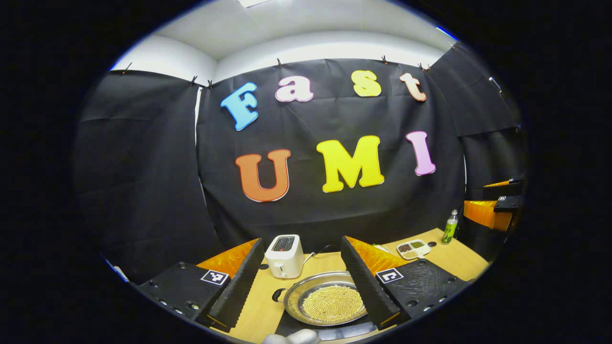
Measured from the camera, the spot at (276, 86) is 759 mm away.
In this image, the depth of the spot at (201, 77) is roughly 720 mm.
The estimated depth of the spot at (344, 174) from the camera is 748 mm.
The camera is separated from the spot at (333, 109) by 744 mm.
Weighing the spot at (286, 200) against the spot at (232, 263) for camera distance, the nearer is the spot at (232, 263).
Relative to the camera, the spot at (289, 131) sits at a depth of 768 mm.
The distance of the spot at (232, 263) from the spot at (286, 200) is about 677 mm.
